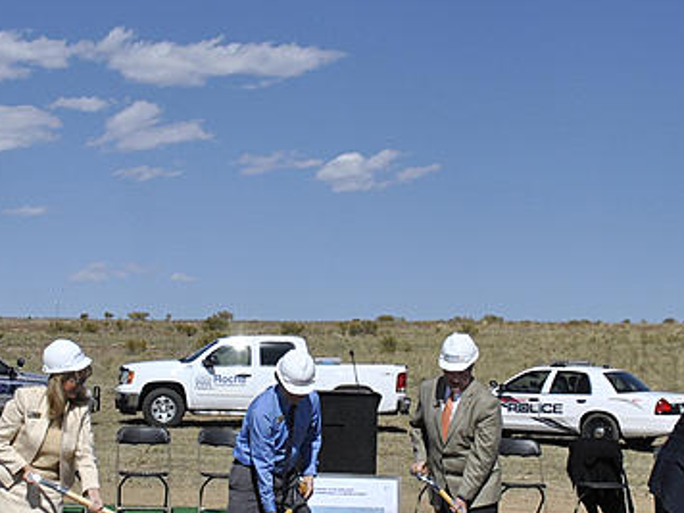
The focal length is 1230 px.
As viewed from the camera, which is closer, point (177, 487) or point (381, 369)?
point (177, 487)

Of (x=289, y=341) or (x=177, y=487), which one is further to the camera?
(x=289, y=341)

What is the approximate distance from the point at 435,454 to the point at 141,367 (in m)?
14.2

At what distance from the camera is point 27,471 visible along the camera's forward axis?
6.51 m

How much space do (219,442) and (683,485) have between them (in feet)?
17.9

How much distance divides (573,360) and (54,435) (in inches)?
1413

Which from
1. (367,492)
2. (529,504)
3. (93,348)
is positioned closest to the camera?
(367,492)

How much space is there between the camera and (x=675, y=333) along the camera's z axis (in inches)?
2100

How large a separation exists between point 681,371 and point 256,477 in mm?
34171

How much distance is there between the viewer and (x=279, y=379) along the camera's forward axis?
671 cm

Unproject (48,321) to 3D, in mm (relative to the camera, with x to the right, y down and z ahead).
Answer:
(-12856, 2868, 53370)

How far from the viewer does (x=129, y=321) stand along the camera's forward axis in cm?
5400

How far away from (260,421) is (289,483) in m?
0.48

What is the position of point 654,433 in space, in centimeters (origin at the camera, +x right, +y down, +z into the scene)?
(503, 286, 1994)

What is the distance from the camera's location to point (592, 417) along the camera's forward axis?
20210 mm

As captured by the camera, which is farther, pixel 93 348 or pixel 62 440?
pixel 93 348

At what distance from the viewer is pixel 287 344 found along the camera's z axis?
21184 mm

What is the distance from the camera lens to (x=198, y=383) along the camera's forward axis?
21163 millimetres

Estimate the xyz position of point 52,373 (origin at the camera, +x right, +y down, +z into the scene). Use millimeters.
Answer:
(-1573, 637, 6606)

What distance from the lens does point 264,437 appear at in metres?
6.67

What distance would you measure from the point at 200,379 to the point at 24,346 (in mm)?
21923

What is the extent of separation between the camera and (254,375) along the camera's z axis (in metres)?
21.2

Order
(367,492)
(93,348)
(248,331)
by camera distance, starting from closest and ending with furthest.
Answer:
(367,492) → (93,348) → (248,331)
